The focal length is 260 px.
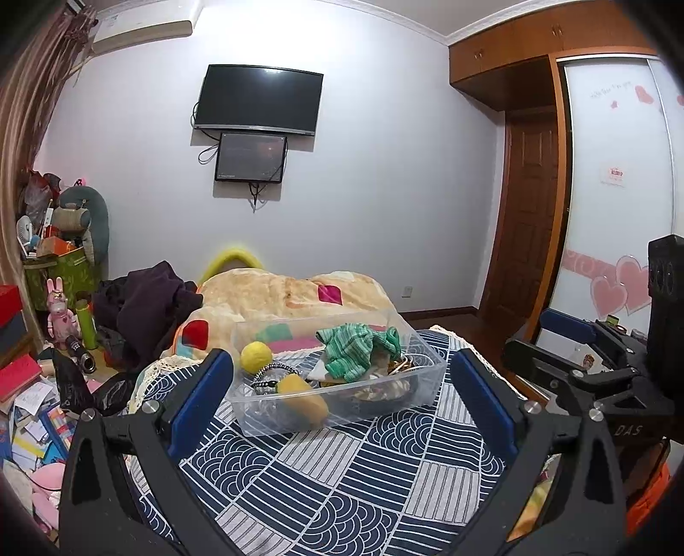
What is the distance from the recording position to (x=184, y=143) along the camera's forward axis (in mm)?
1208

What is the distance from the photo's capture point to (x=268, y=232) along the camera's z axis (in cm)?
156.7

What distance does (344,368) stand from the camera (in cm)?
29.9

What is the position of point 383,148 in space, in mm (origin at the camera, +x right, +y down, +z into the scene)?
(278, -883, 1638)

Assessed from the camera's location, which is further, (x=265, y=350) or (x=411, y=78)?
(x=411, y=78)

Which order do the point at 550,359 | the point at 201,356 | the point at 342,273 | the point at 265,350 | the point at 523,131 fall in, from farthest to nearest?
the point at 523,131 → the point at 342,273 → the point at 201,356 → the point at 265,350 → the point at 550,359

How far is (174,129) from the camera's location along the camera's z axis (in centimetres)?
115.2

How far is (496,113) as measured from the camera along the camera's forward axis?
1.872m

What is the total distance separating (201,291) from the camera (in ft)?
2.620

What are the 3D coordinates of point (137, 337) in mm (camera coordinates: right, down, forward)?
(-546, 159, 526)

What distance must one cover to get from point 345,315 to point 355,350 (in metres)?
0.120

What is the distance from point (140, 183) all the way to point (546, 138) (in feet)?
9.799

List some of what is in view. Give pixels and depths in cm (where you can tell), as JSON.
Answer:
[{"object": "green cloth", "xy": [355, 351], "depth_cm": 29.8}, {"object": "clear bin", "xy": [342, 411]}]

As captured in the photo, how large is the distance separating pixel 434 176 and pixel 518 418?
2.065 meters

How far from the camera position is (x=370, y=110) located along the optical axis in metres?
1.524

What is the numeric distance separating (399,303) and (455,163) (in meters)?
1.248

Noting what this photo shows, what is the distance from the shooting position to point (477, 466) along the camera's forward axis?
212mm

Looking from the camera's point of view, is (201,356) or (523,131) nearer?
(201,356)
